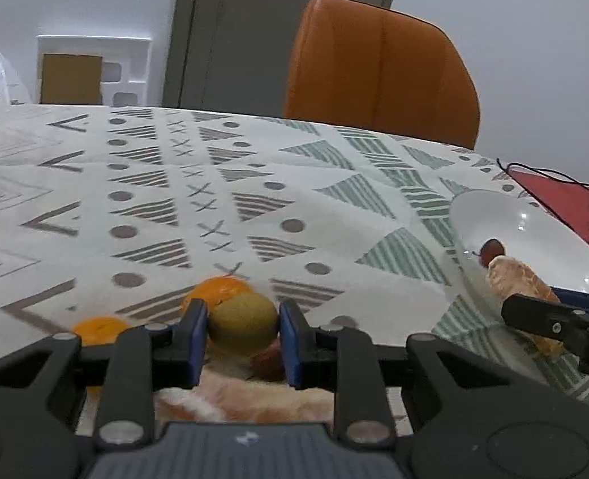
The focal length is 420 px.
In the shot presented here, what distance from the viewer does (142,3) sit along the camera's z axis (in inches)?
51.26

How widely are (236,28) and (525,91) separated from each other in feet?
3.525

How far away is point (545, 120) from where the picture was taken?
0.950 m

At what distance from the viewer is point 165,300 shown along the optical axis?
8.84 inches

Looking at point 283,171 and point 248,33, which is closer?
point 283,171

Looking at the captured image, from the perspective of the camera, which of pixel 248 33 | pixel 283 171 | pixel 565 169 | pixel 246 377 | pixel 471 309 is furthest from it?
pixel 248 33

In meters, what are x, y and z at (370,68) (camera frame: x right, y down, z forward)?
(0.153, -0.326, 0.758)

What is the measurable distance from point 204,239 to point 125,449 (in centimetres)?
22.8

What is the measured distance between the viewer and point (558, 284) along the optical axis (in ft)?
1.144

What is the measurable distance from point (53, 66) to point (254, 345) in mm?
1592

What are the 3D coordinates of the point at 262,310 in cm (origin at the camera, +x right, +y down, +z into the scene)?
(-1.0, 2.4, 13.9)

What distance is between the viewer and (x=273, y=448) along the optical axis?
0.058 meters

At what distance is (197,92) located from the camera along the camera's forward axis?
1.585 m

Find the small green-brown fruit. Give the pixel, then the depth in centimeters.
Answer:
(242,321), 13.6 centimeters

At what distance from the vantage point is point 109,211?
274 mm

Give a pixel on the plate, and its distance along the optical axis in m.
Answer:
(533, 227), 0.384 m

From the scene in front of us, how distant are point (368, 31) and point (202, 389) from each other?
748mm

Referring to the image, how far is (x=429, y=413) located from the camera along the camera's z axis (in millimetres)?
77

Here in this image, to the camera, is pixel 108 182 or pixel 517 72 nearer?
pixel 108 182
